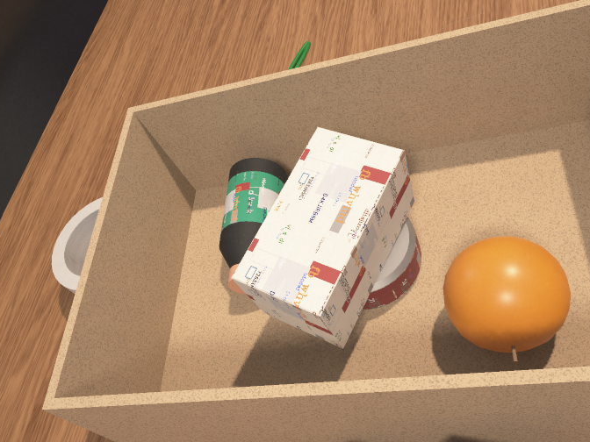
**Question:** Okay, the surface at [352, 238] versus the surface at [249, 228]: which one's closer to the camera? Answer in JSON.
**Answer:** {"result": "surface at [352, 238]"}

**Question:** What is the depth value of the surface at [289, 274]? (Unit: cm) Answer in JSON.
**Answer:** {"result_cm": 37.4}

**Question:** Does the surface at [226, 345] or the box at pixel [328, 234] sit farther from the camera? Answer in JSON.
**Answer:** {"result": "surface at [226, 345]"}

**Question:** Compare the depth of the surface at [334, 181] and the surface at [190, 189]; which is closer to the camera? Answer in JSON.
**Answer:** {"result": "surface at [334, 181]"}

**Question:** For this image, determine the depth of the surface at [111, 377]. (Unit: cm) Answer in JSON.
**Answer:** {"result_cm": 42.6}

